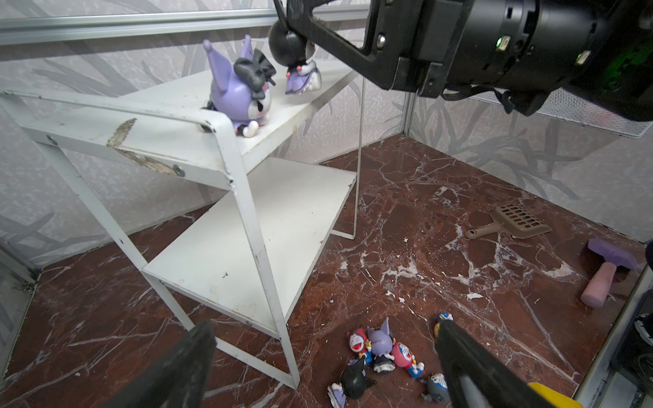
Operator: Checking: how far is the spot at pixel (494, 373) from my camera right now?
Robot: Around 0.065 meters.
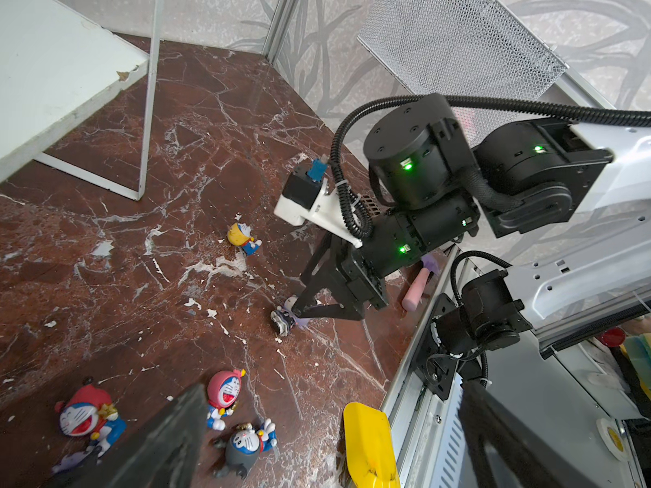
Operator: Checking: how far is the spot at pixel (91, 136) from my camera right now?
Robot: Around 0.354 meters.
